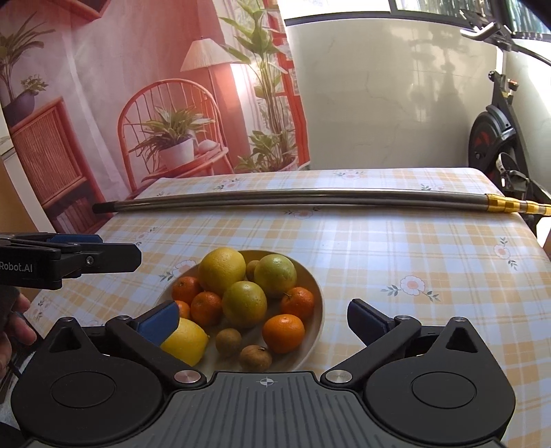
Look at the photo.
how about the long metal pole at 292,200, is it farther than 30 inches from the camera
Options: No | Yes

No

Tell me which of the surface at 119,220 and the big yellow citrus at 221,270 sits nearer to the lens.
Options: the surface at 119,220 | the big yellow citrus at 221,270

the big yellow citrus at 221,270

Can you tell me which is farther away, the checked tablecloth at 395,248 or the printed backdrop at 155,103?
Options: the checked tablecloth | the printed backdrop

the printed backdrop

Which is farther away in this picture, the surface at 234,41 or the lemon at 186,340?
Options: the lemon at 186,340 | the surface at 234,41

the surface at 234,41

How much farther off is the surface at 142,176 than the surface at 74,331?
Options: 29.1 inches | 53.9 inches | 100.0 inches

29.1 inches

